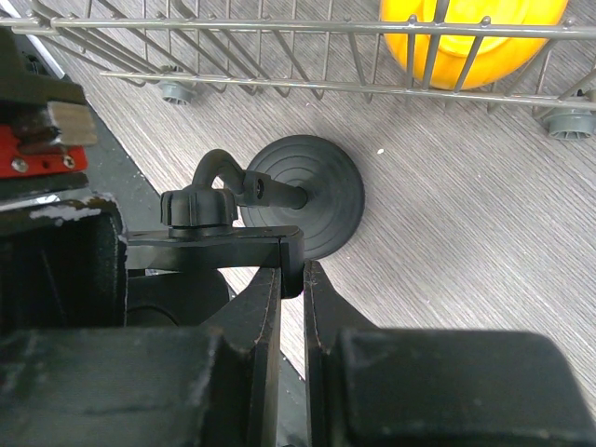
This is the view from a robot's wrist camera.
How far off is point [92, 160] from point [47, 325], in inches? Close to 15.3 inches.
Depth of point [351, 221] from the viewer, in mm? Maybe 306 millimetres.
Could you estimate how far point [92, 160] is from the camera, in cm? About 40.5 centimetres from the camera.
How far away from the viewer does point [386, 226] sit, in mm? Point [386, 226] sits about 315 millimetres away.
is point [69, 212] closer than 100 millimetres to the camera yep
